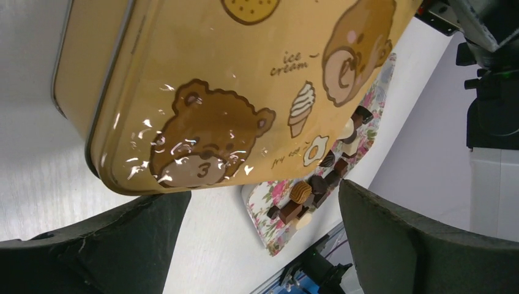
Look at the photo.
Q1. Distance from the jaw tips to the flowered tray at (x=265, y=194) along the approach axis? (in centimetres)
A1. 8.2 cm

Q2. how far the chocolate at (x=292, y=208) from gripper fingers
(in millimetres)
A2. 239 mm

